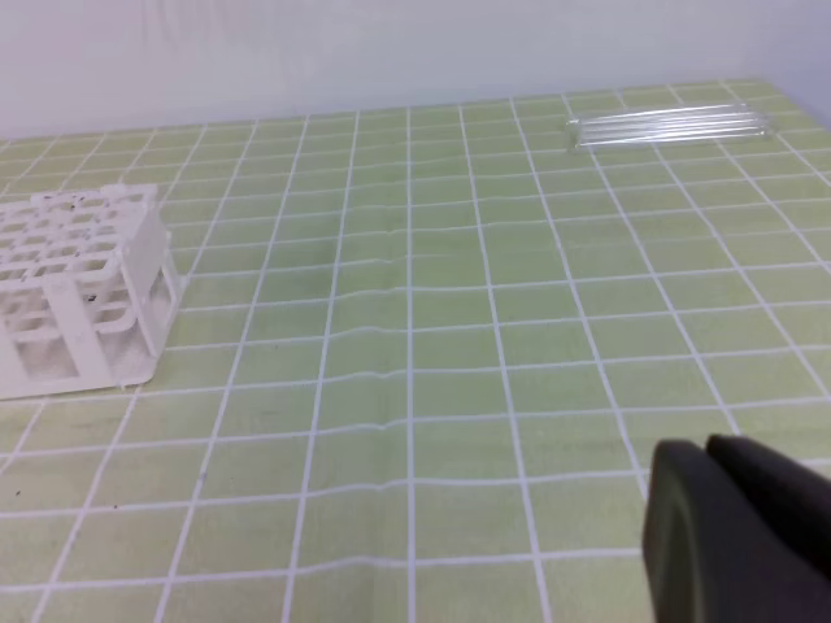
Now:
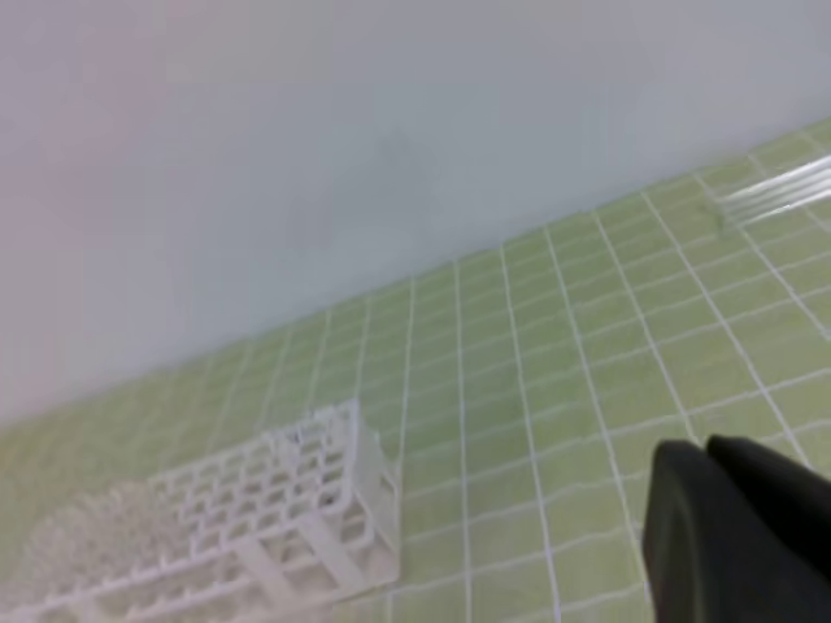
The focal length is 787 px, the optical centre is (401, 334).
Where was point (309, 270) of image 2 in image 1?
[144, 79]
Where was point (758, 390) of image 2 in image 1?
[566, 280]
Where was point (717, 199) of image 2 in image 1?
[576, 120]
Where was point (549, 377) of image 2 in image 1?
[370, 233]
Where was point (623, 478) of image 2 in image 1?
[415, 330]
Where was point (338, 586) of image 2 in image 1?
[77, 374]
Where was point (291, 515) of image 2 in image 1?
[39, 273]
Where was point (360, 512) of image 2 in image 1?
[124, 296]
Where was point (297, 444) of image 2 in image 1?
[71, 213]
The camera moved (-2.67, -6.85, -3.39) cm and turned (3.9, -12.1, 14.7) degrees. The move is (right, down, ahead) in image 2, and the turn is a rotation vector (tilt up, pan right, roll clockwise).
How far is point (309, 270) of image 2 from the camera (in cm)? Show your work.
In image 1: (144, 79)
Lens distortion: small
Corrected for the turn = (144, 79) rotated by (-3.9, 12.1, -14.7) degrees = (274, 196)
Parallax in y = 196 - 270 = -74 px
Pixels from centre = 196 - 334 = -138 px
Depth = (focal length × move down - pixels from centre × move ahead) / parallax = (787 × (-6.85) - (-138) × (-3.39)) / (-74) = (-5390.95 - 467.82) / (-74) = -5858.77 / (-74) = 79.2 cm
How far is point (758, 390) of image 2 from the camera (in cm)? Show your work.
In image 1: (566, 280)
Lens distortion: small
Corrected for the turn = (566, 280) rotated by (-3.9, 12.1, -14.7) degrees = (733, 267)
Parallax in y = 267 - 390 = -123 px
Pixels from centre = 267 - 334 = -67 px
Depth = (focal length × move down - pixels from centre × move ahead) / parallax = (787 × (-6.85) - (-67) × (-3.39)) / (-123) = (-5390.95 - 227.13) / (-123) = -5618.08 / (-123) = 45.7 cm
